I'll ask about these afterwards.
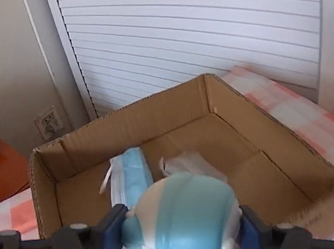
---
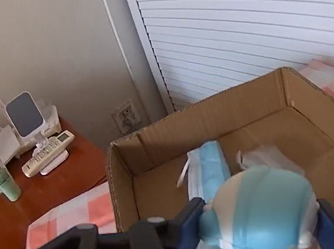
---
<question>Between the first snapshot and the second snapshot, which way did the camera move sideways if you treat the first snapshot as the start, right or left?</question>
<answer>left</answer>
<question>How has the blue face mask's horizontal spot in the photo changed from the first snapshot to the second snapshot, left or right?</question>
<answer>right</answer>
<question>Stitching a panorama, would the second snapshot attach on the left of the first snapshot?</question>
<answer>yes</answer>
